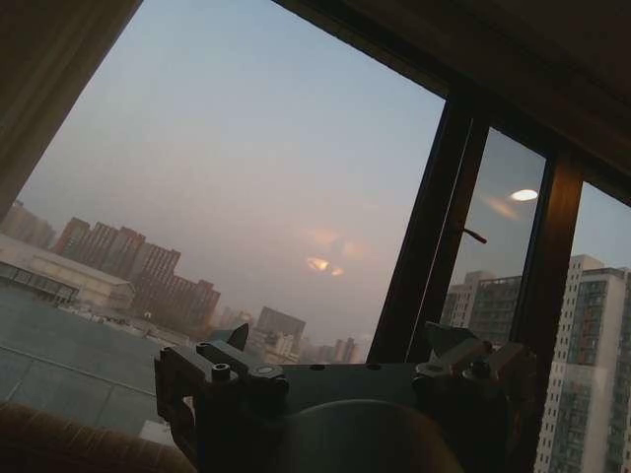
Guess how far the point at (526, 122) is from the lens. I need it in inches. From the viewpoint of this photo, the point at (526, 122) is 41 inches away.
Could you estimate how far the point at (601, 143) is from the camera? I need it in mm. In camera coordinates, the point at (601, 143) has a depth of 1031 millimeters.
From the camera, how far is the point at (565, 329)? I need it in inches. Looking through the camera, the point at (565, 329) is about 40 inches away.
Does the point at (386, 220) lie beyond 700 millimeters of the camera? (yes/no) yes
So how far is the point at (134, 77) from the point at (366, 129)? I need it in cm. The distance of the point at (134, 77) from the point at (366, 129) is about 54 centimeters.
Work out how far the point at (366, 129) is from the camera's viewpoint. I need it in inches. The estimated depth of the point at (366, 129) from the camera is 38 inches.
